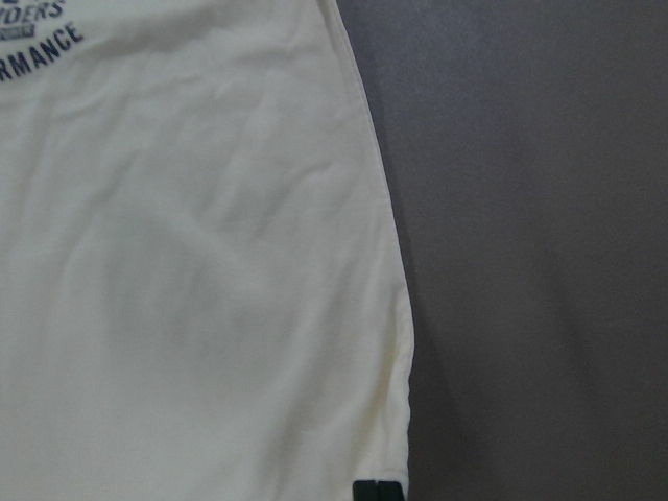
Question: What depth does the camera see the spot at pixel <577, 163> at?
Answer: 212 mm

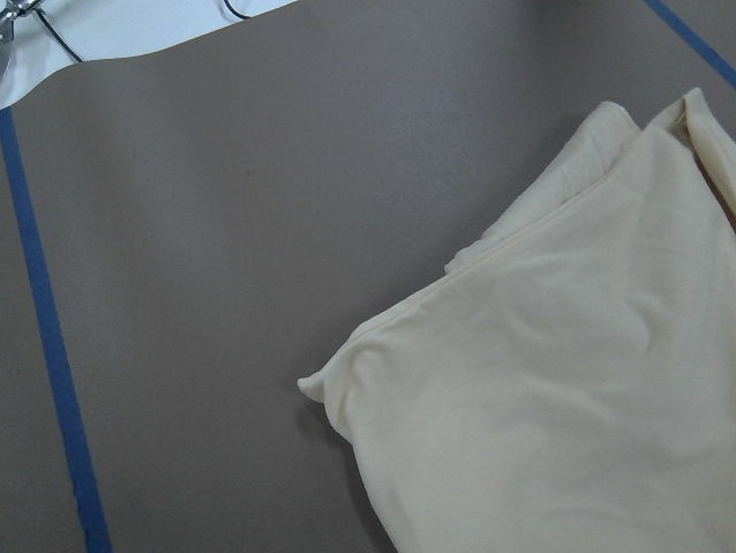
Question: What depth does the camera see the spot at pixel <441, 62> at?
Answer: 328 mm

